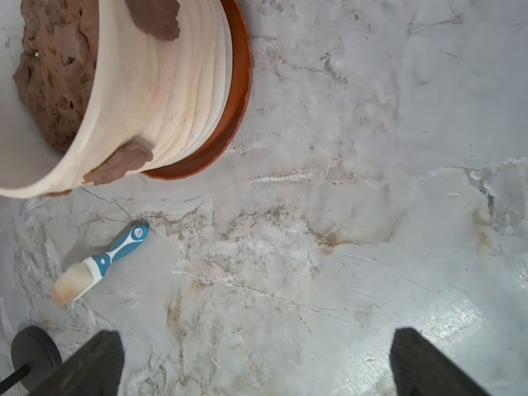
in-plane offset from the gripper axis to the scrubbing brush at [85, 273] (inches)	9 left and 8 down
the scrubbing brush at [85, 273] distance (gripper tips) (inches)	16
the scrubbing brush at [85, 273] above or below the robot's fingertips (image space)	above
